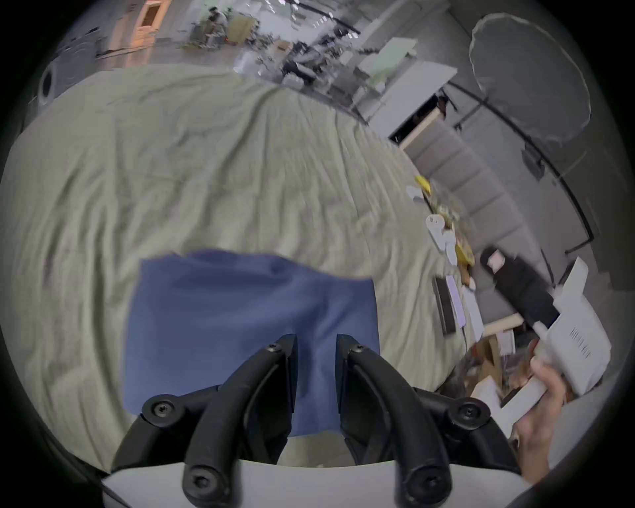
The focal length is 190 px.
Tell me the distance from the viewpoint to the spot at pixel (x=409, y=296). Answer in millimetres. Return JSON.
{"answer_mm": 343}
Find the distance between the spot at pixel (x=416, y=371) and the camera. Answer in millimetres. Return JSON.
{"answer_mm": 263}
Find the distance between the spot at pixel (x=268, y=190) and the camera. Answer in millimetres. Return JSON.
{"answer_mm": 275}
